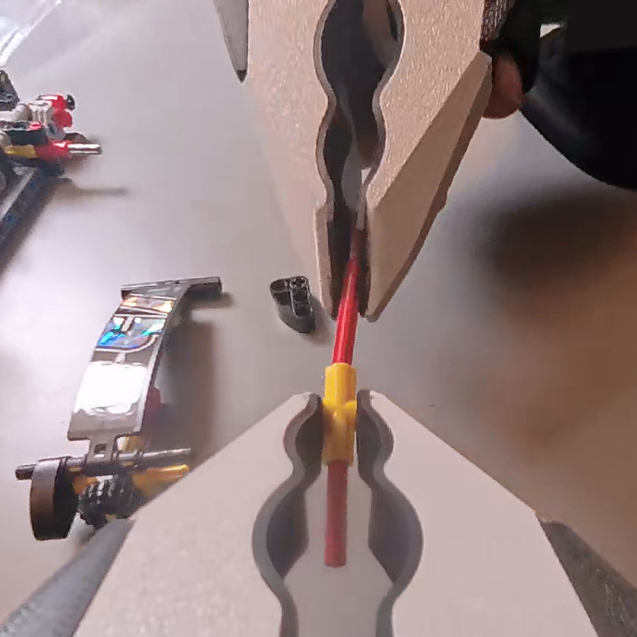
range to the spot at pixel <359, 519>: 19.4 centimeters
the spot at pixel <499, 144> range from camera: 32.9 centimeters
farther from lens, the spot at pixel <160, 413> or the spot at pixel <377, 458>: the spot at pixel <160, 413>
